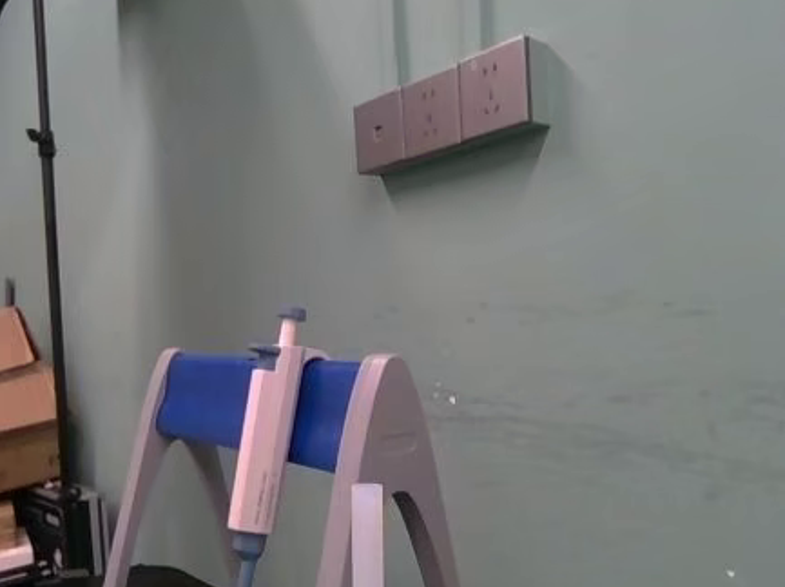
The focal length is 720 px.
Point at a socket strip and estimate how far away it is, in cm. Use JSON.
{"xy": [486, 98], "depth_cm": 74.1}
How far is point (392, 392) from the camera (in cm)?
41.1
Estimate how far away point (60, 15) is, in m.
1.735
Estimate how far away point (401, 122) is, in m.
0.837
